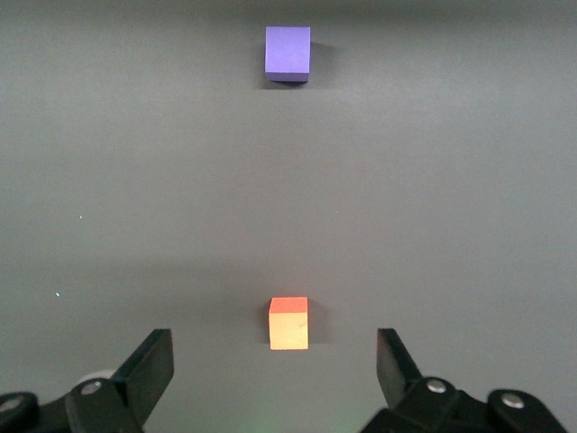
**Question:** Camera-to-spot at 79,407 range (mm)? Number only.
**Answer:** 97

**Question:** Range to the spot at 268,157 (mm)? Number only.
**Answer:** 561

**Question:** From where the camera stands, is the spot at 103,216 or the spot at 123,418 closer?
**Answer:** spot at 123,418

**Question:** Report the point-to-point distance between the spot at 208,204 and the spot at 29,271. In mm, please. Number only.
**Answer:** 347

